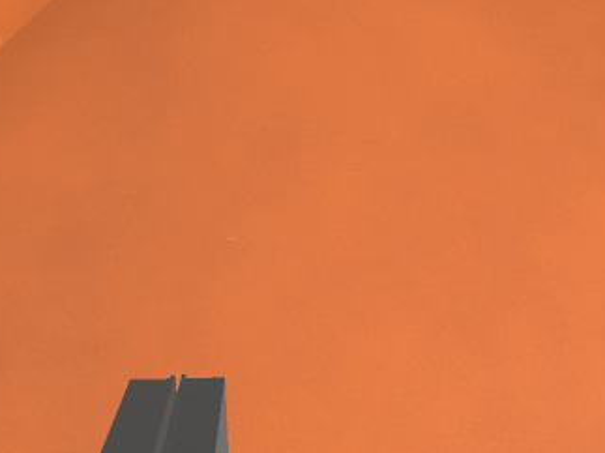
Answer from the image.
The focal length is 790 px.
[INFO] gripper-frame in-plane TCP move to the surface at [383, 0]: 1.6 inches to the right and 2.7 inches up.
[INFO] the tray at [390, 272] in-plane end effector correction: 1.5 inches to the right and 0.7 inches up.
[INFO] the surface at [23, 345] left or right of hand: Left.
